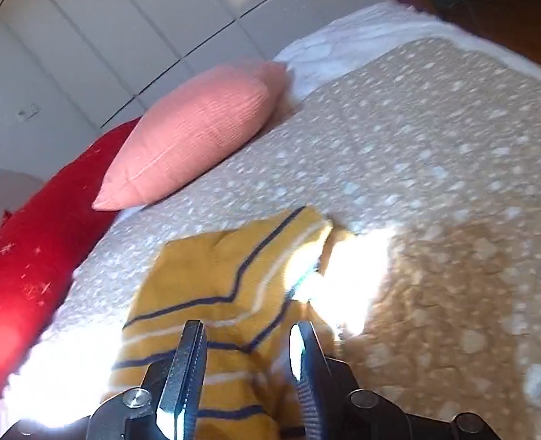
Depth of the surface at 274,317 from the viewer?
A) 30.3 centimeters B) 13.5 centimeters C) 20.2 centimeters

C

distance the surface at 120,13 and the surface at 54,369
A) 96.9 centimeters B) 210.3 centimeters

B

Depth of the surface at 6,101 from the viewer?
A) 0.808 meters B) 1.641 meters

B

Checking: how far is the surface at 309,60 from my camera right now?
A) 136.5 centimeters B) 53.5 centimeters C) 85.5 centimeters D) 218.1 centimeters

C

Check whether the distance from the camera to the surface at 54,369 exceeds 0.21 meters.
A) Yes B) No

A

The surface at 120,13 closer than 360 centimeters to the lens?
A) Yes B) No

A

